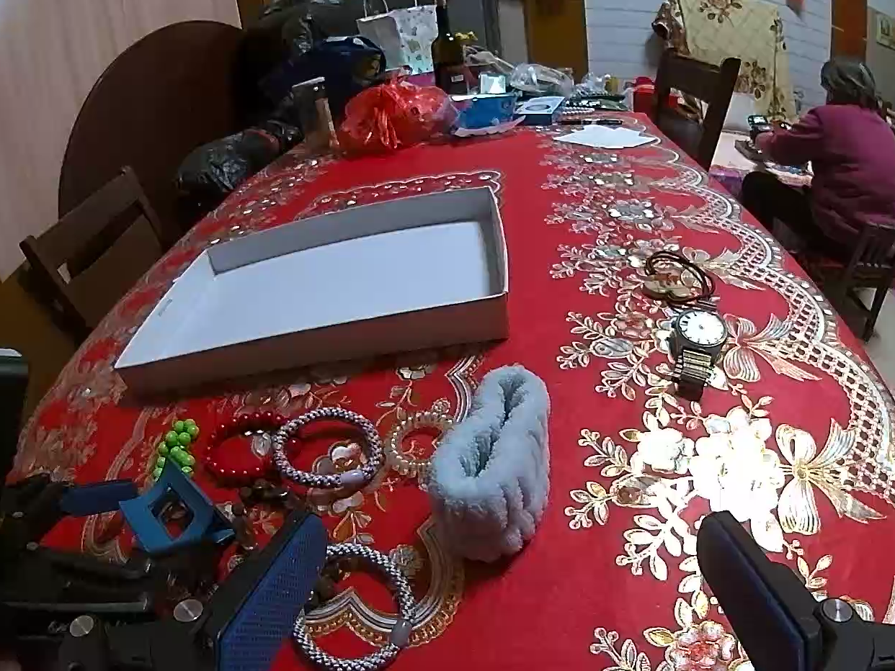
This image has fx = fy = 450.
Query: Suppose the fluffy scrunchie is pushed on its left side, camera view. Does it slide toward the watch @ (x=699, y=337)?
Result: yes
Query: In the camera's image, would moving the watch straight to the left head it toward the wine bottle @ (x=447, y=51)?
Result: yes
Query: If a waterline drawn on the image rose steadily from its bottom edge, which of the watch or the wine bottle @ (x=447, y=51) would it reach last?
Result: the wine bottle
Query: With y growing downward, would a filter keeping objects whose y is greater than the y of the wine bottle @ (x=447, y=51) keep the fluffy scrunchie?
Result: yes
